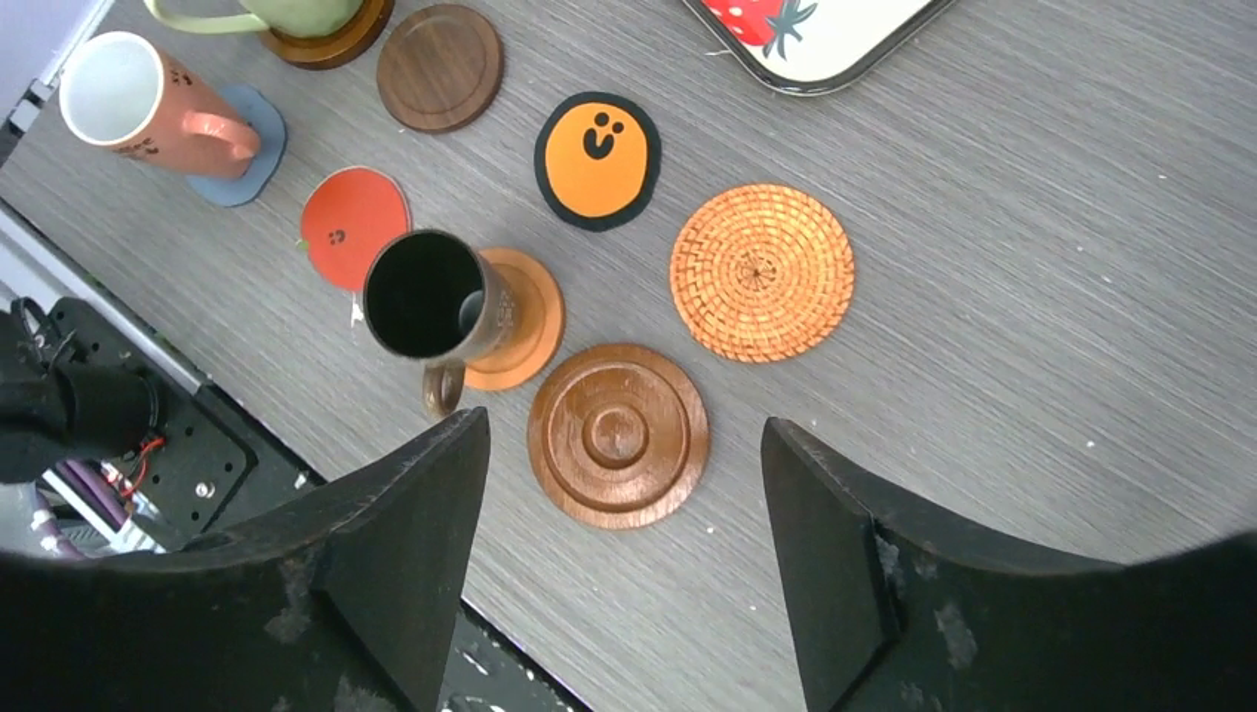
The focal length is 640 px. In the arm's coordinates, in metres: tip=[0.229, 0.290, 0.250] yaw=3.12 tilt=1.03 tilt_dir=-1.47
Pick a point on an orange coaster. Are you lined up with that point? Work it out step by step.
Orange coaster: pixel (761, 275)
Spot straight below the gripper: (699, 440)
Gap right in the image ~ 0.037 m
Gap up in the image ~ 0.097 m
Image right, in the arm's axes = (cos(yaw), sin(yaw)) = (cos(3.12), sin(3.12)) = (-1.000, 0.022)
Image up, in the arm's axes = (-sin(yaw), cos(yaw)) = (-0.022, -1.000)
Move = gap right * image right + gap up * image up = 0.037 * (-1.000, 0.022) + 0.097 * (-0.022, -1.000) = (-0.039, -0.096) m
Goal = tip + move = (0.229, 0.290) + (-0.039, -0.096) = (0.190, 0.194) m
Length of the move = sqrt((-0.039)**2 + (-0.096)**2) = 0.104 m
Lined up (within 0.02 m)? 0.104 >= 0.02, so no
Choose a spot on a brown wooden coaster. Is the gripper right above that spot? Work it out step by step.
Brown wooden coaster: pixel (617, 419)
Spot straight below the gripper: (699, 440)
Gap right in the image ~ -0.048 m
Gap up in the image ~ 0.013 m
Image right, in the arm's axes = (cos(yaw), sin(yaw)) = (cos(3.12), sin(3.12)) = (-1.000, 0.022)
Image up, in the arm's axes = (-sin(yaw), cos(yaw)) = (-0.022, -1.000)
Move = gap right * image right + gap up * image up = -0.048 * (-1.000, 0.022) + 0.013 * (-0.022, -1.000) = (0.048, -0.014) m
Goal = tip + move = (0.229, 0.290) + (0.048, -0.014) = (0.277, 0.276) m
Length of the move = sqrt(0.048**2 + (-0.014)**2) = 0.050 m
Lined up (within 0.02 m)? 0.050 >= 0.02, so no
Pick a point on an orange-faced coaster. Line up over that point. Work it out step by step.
Orange-faced coaster: pixel (355, 215)
Spot straight below the gripper: (699, 440)
Gap right in the image ~ -0.231 m
Gap up in the image ~ 0.149 m
Image right, in the arm's axes = (cos(yaw), sin(yaw)) = (cos(3.12), sin(3.12)) = (-1.000, 0.022)
Image up, in the arm's axes = (-sin(yaw), cos(yaw)) = (-0.022, -1.000)
Move = gap right * image right + gap up * image up = -0.231 * (-1.000, 0.022) + 0.149 * (-0.022, -1.000) = (0.228, -0.154) m
Goal = tip + move = (0.229, 0.290) + (0.228, -0.154) = (0.457, 0.136) m
Length of the move = sqrt(0.228**2 + (-0.154)**2) = 0.275 m
Lined up before moving (within 0.02 m)? 0.275 >= 0.02, so no
